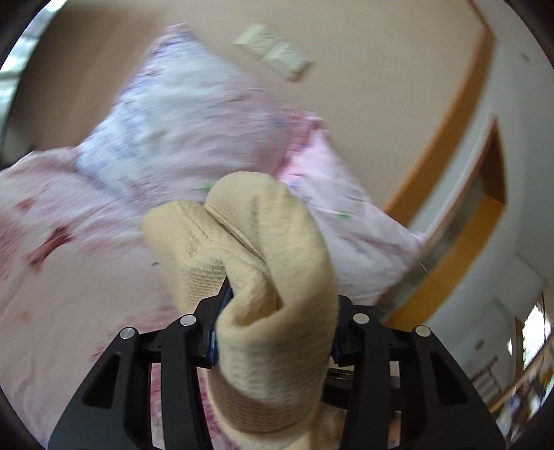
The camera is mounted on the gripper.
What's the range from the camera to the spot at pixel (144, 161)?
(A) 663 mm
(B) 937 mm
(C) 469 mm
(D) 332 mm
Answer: D
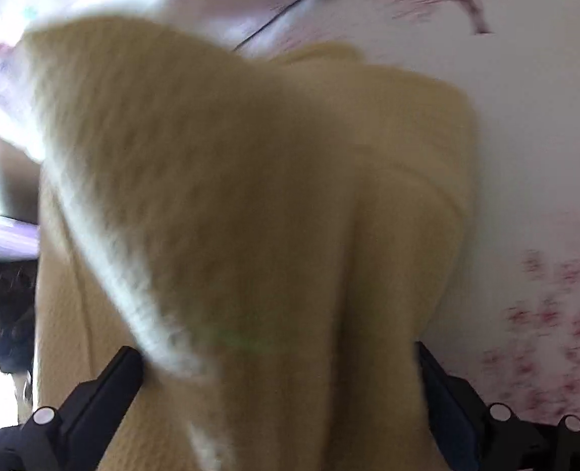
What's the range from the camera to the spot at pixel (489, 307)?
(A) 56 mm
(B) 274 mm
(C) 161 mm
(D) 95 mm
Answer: D
